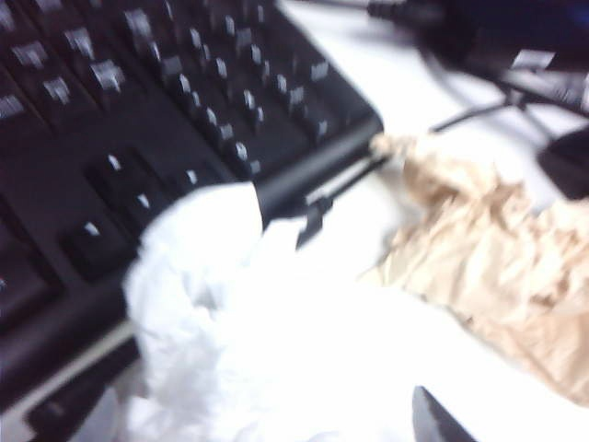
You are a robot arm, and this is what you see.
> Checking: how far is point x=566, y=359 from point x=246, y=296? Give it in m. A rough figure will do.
The distance is about 0.11 m.
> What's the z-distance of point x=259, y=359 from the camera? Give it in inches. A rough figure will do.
Estimated at 5 in.
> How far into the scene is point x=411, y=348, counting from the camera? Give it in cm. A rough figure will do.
It's 15 cm away.
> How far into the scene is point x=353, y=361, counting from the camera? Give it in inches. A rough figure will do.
Roughly 6 in.
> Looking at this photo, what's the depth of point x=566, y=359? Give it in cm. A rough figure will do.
It's 14 cm away.
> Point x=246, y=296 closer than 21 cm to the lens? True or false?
True.
